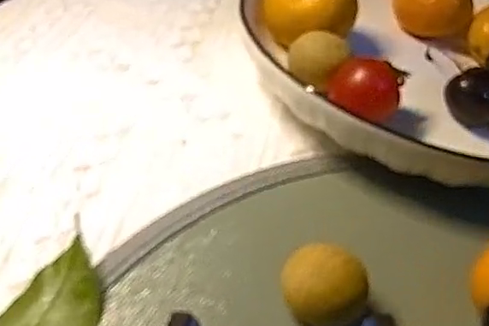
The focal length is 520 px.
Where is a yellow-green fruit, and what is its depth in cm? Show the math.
Location: (325, 287)
Endpoints: (281, 287), (368, 287)
Apparent size = 368 - 281 = 87 px
Physical size ~ 2.4 cm
Depth = focal length * physical size / apparent size = 520 * 2.4 / 87 = 14.3 cm
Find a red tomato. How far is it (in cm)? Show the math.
Location: (363, 85)
Endpoints: (331, 75), (399, 98)
Apparent size = sqrt((399 - 331)**2 + (98 - 75)**2) = 72 px
Physical size ~ 2.8 cm
Depth = focal length * physical size / apparent size = 520 * 2.8 / 72 = 20.2 cm
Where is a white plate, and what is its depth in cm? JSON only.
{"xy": [425, 144], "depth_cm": 16.8}
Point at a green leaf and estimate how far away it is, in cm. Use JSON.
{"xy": [50, 321], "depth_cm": 13.6}
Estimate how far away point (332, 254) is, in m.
0.143
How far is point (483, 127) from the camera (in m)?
0.223
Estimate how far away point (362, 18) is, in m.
0.271
